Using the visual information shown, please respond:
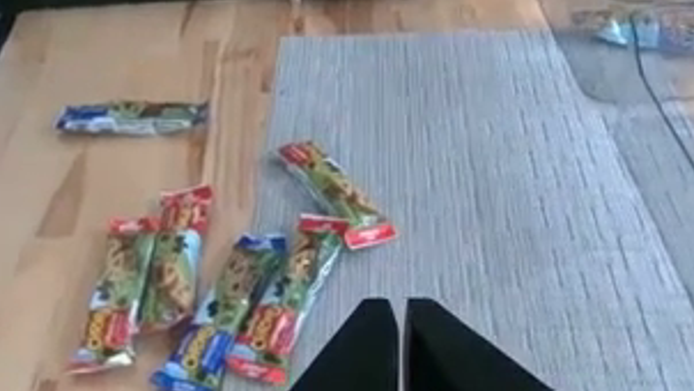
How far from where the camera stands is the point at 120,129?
639 millimetres

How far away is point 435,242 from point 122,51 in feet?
1.301

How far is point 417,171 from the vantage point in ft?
1.975

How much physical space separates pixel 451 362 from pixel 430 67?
642mm

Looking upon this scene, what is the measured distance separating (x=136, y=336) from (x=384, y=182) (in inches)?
8.85

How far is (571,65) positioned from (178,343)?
443 mm

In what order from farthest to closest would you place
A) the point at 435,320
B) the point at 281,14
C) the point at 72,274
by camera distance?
the point at 281,14
the point at 72,274
the point at 435,320

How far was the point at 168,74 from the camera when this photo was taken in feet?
2.337

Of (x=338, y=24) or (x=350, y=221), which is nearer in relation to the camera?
(x=350, y=221)

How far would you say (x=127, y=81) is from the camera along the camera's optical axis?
705 millimetres

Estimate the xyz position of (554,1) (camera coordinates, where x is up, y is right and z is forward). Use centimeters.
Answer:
(20.2, 21.5, 77.5)

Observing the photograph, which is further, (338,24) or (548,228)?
(338,24)

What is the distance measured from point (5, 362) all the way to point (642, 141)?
51.4 cm

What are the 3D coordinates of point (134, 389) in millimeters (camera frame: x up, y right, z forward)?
(-122, -134, 463)

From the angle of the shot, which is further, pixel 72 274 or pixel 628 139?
pixel 628 139

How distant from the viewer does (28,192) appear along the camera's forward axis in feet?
1.958

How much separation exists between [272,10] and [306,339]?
1.392ft

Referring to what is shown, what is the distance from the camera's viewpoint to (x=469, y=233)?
0.553 metres

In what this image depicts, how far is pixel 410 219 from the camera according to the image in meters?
0.564

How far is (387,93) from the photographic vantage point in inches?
26.77

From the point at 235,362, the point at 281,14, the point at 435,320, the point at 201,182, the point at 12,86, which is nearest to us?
the point at 435,320

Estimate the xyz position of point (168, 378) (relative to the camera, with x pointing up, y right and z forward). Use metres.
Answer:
(-0.114, -0.111, 0.460)

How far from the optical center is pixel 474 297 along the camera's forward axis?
509mm
